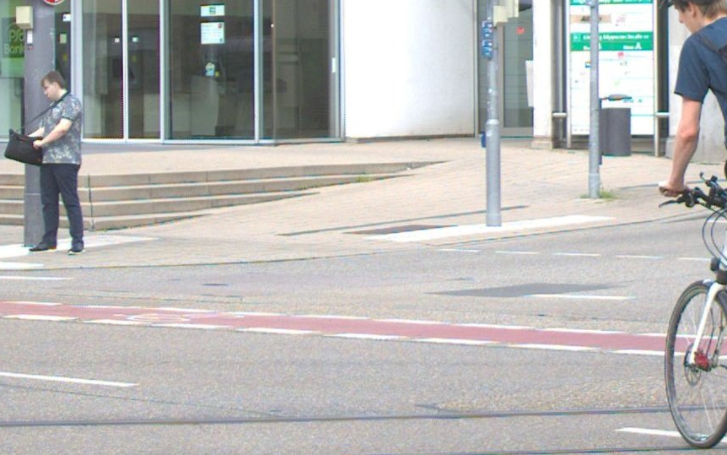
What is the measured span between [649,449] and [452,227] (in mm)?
19352

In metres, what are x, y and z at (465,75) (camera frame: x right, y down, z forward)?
(1.55, -2.30, 43.96)

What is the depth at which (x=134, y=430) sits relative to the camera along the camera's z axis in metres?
12.9

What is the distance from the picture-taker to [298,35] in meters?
41.2

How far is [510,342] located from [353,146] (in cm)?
2423

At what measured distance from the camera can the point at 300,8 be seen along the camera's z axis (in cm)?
4121

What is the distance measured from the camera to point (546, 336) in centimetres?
1799

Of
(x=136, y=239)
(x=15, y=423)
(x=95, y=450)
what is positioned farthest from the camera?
(x=136, y=239)

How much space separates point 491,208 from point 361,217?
1895 mm

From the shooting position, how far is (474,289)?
2354 cm

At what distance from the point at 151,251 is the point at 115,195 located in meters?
3.48

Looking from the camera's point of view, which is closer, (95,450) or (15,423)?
(95,450)

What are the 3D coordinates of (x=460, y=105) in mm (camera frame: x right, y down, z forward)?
(1481, -1832, 43860)

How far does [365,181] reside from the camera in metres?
36.0

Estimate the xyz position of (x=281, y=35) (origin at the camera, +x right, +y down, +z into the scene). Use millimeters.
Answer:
(-1181, -2722, 41359)

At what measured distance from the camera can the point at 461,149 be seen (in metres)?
40.3

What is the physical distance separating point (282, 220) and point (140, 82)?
602 inches

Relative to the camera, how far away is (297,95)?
41177 millimetres

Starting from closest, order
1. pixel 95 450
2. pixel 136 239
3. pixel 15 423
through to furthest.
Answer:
pixel 95 450 < pixel 15 423 < pixel 136 239

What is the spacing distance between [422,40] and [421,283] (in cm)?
1897

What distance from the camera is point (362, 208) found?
111 ft

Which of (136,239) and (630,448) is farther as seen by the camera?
(136,239)
